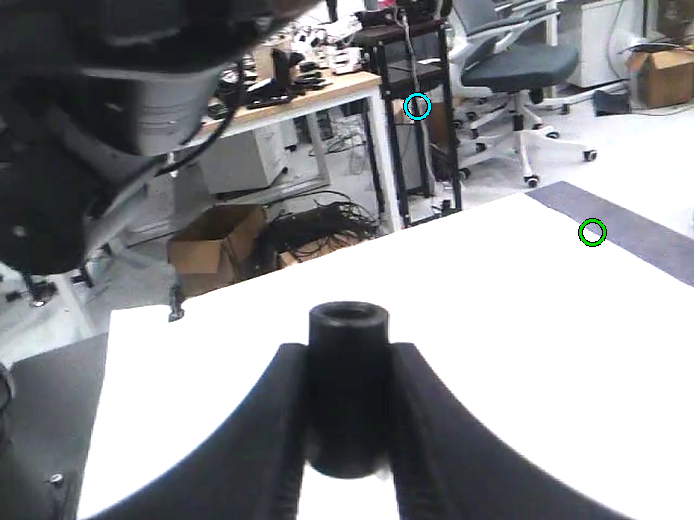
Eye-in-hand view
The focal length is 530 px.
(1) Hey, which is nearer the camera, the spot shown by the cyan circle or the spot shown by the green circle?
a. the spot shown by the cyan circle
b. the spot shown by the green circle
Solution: b
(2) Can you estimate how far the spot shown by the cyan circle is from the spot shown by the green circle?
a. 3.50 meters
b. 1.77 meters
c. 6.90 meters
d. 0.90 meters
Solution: b
